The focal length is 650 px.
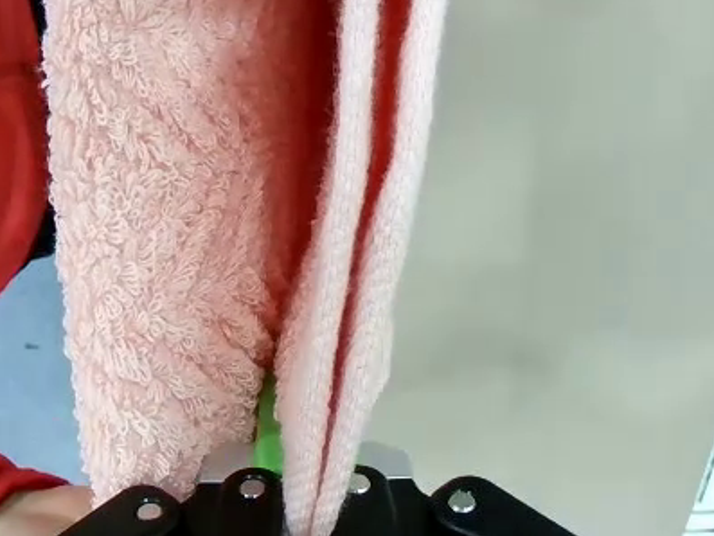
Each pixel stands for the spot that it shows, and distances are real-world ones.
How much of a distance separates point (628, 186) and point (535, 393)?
187mm

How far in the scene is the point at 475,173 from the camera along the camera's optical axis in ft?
1.615

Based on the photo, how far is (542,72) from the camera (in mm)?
466

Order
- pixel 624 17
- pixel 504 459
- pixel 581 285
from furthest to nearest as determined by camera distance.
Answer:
pixel 504 459 > pixel 581 285 > pixel 624 17

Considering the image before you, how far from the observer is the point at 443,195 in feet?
1.639

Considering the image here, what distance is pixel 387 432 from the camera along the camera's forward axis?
558 millimetres

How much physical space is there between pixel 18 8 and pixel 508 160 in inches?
16.86

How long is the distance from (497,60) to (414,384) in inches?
10.62

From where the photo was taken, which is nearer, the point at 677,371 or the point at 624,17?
the point at 624,17

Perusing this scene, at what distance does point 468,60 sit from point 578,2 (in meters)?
0.098

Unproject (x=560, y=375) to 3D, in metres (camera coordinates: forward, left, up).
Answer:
(0.527, -0.171, -0.090)

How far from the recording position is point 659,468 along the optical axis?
541 mm

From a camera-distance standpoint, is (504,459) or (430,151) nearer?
(430,151)

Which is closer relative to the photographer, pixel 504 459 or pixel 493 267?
pixel 493 267

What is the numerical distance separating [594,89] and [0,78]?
0.475m

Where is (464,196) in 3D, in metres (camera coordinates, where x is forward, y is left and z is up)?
(0.498, -0.084, 0.054)

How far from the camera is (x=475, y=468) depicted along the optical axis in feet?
1.833

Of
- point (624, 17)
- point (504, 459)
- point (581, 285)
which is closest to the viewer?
point (624, 17)

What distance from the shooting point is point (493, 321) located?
52.1cm

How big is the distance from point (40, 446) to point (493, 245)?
1682 millimetres

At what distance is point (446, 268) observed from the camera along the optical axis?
514 millimetres

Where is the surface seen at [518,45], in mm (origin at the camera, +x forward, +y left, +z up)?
(463, -124, 165)

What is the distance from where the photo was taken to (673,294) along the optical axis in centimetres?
49.9
